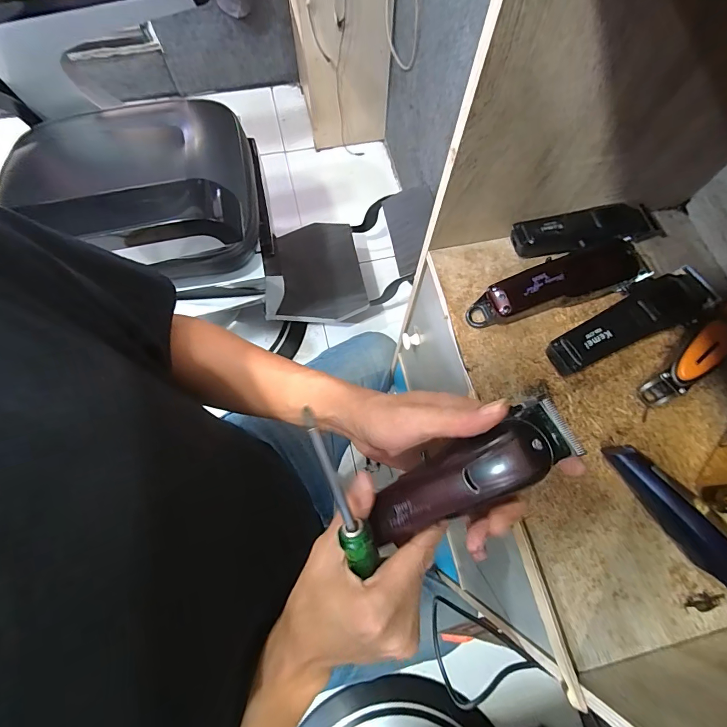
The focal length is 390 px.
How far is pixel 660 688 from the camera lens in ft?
0.82

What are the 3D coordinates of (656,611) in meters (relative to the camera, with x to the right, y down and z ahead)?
(0.226, 0.191, 0.299)

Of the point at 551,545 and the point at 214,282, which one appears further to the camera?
the point at 214,282

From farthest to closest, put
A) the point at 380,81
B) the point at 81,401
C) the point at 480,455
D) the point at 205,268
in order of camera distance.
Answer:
1. the point at 380,81
2. the point at 205,268
3. the point at 480,455
4. the point at 81,401

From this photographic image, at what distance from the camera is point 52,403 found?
0.645ft

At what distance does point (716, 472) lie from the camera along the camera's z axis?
13.09 inches

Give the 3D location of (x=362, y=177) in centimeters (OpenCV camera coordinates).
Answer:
(-0.6, -76.2, 159.0)

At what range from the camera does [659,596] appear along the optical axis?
0.30 meters

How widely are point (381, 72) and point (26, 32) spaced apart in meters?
1.02

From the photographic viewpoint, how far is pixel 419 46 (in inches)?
42.53

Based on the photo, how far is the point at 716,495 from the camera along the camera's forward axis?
30.6 cm

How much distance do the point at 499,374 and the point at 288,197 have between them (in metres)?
1.37

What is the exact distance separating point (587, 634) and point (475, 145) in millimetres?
377

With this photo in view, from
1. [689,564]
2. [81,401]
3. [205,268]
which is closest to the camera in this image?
[81,401]

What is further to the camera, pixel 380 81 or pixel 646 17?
pixel 380 81

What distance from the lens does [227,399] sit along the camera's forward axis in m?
0.39

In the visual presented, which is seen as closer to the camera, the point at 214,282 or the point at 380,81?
the point at 214,282

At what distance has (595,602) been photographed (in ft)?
0.99

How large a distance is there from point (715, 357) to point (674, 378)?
0.04m

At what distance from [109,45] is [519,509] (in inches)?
81.72

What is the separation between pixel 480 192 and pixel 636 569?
33.5cm

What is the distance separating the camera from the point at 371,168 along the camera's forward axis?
1.60m

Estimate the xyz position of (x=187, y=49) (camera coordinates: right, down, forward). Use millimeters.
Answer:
(-700, -1247, 1543)
